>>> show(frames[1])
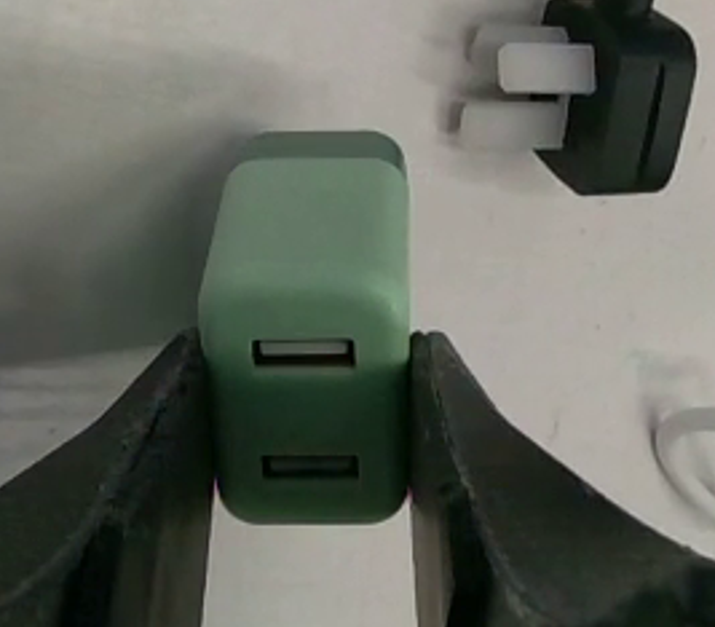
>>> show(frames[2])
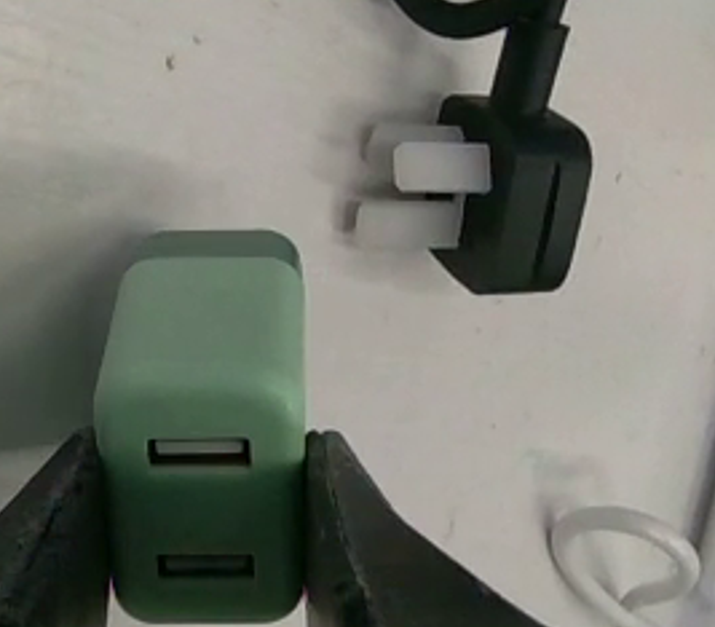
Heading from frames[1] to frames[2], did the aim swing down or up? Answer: up
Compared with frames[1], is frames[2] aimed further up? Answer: yes
